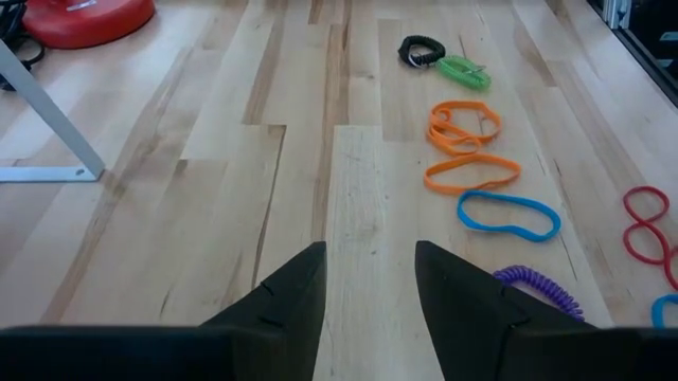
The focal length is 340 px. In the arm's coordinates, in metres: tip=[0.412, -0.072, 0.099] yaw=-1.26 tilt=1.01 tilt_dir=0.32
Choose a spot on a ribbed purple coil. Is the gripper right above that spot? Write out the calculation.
Ribbed purple coil: at (540, 288)
Where the gripper would land: (363, 345)
Offset right in the image ~ 0.112 m
Offset up in the image ~ 0.031 m
Image right, in the arm's axes = (cos(yaw), sin(yaw)) = (cos(-1.26), sin(-1.26)) = (0.306, -0.952)
Image up, in the arm's axes = (-sin(yaw), cos(yaw)) = (0.952, 0.306)
Move = offset right * image right + offset up * image up = 0.112 * (0.306, -0.952) + 0.031 * (0.952, 0.306) = (0.064, -0.097) m
New position = tip + move = (0.412, -0.072) + (0.064, -0.097) = (0.476, -0.169) m
Distance to move = sqrt(0.064**2 + (-0.097)**2) = 0.116 m
Lined up (within 0.02 m)? 0.116 >= 0.02, so no
